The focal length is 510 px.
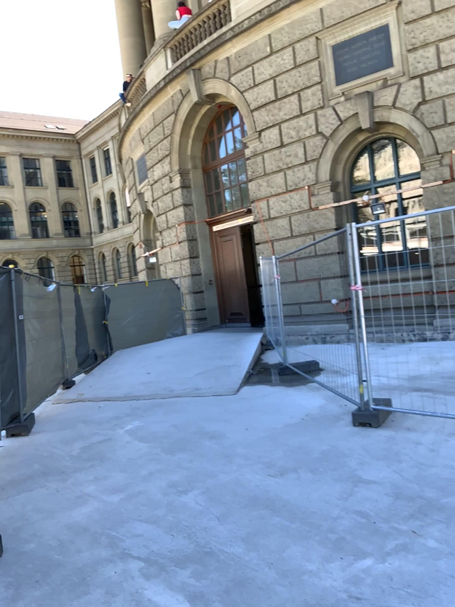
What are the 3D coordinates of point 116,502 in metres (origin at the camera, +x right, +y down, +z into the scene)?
(-0.80, 1.43, 3.60)

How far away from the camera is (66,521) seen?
336cm

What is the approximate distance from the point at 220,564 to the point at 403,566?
91 cm

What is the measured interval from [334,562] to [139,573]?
100 centimetres

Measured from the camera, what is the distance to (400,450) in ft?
13.3

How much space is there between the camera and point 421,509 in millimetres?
3047

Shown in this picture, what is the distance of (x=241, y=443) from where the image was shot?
15.3 ft

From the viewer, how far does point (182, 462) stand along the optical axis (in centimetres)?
432

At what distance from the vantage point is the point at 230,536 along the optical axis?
9.66 feet

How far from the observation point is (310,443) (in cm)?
447

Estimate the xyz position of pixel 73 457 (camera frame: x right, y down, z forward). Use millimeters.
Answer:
(-1435, 1443, 4699)

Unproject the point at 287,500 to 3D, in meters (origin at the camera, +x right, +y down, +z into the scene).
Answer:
(0.39, 1.31, 3.36)

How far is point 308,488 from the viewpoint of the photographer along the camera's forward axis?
352 centimetres

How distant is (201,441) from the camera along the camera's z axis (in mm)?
4852
